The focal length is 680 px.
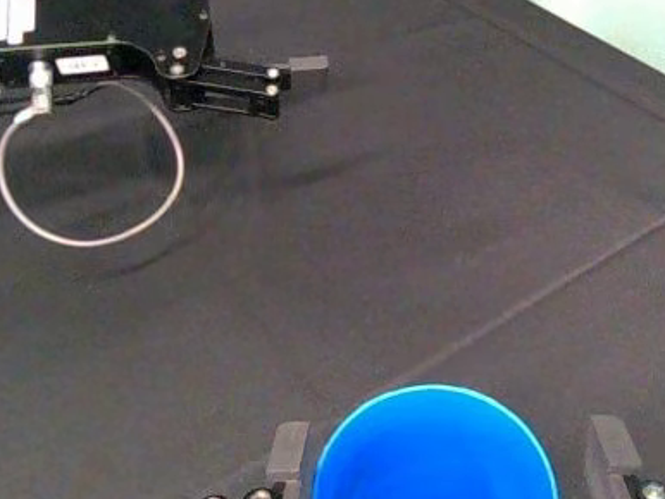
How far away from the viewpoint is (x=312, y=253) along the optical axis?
0.377 m

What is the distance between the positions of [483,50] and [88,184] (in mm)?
304

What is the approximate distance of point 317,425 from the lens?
30.2cm

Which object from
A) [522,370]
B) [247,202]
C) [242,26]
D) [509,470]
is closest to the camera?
[509,470]

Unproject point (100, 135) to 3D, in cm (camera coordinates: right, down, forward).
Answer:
(-15.5, -7.8, 47.2)

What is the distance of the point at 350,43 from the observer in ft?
1.780

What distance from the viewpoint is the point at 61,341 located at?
0.349 meters

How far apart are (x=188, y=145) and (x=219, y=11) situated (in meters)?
0.197

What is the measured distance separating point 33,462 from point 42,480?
1.1 centimetres

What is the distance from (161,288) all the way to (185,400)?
2.89 inches

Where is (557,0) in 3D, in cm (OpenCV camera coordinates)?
(31.1, -34.6, 90.1)

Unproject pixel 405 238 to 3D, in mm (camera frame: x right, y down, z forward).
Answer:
(41, -6, 380)

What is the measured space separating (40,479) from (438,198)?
0.803 ft

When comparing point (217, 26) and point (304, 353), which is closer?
point (304, 353)

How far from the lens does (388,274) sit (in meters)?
0.362

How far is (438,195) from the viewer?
1.322ft

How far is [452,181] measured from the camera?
0.411 m

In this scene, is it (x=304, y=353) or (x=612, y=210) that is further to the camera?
(x=612, y=210)

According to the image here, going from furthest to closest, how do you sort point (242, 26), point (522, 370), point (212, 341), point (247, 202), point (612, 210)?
point (242, 26) → point (247, 202) → point (612, 210) → point (212, 341) → point (522, 370)

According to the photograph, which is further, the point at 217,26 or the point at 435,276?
the point at 217,26

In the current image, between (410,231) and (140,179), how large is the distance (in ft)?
0.572

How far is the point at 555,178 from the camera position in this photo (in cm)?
40.6

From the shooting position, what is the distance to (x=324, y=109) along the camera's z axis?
477 mm
